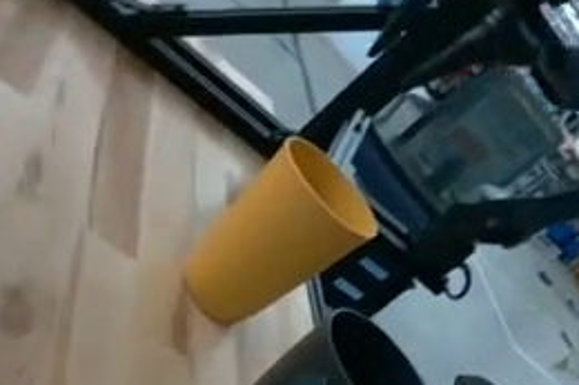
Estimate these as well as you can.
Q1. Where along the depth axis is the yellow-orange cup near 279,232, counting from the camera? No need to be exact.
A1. 47 centimetres

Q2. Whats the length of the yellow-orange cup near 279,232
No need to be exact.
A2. 14 centimetres

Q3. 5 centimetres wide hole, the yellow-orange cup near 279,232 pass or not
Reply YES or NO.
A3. NO

